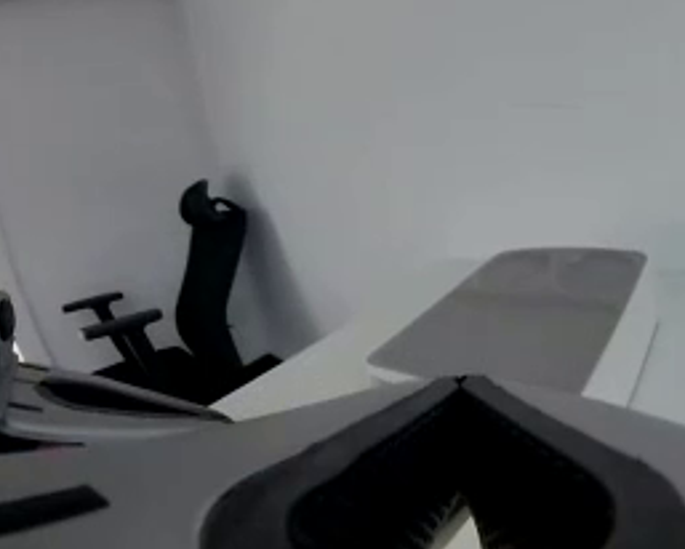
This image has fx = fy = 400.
Am I right that the spot at pixel 673,6 is closer to the camera than the spot at pixel 177,25, or not? (yes/no)
Yes.
Am I right that the spot at pixel 97,75 is closer to the camera than the spot at pixel 518,97, or not? (yes/no)
No.
Am I right that the spot at pixel 179,81 is closer to the camera than the spot at pixel 294,11, or not? (yes/no)
No.
Can you estimate how far the spot at pixel 185,81 is from the spot at pixel 518,97?
167 centimetres.
